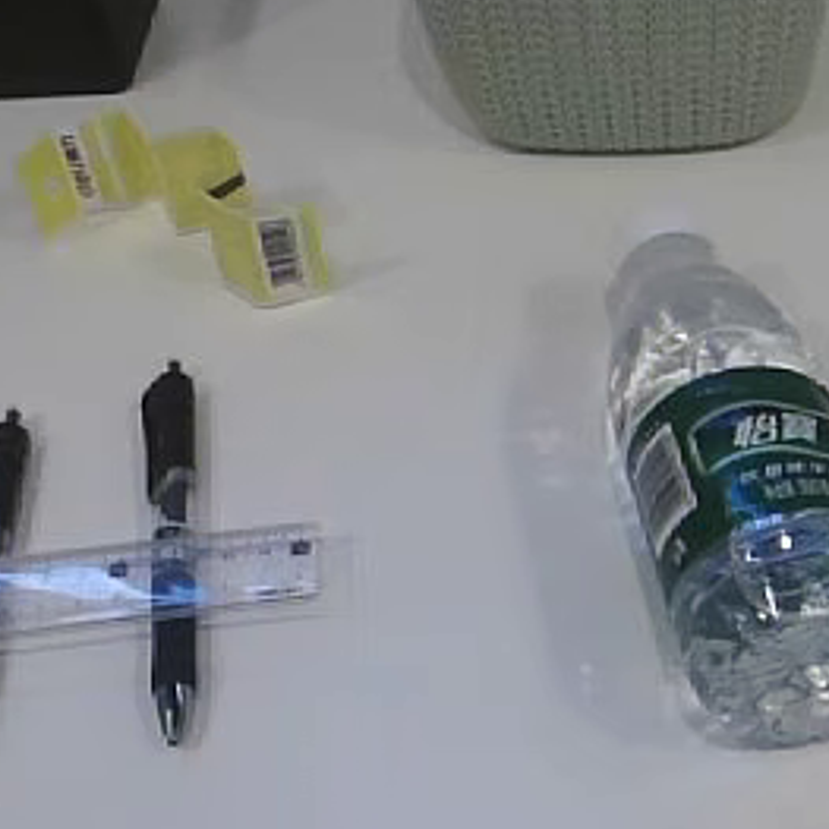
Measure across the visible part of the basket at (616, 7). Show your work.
Physical size ~ 13.5 cm
Opposite edges: (423, 26), (821, 26)
Size in the image = 821 - 423 = 398 px
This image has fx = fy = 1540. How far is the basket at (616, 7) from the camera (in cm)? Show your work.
Depth = focal length * physical size / size in the image = 1540 * 13.5 / 398 = 52.2 cm
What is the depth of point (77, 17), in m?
0.576
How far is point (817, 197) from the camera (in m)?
0.536
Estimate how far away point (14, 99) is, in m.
0.603
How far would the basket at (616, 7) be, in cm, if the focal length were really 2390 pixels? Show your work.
Depth = focal length * physical size / size in the image = 2390 * 13.5 / 398 = 81.1 cm
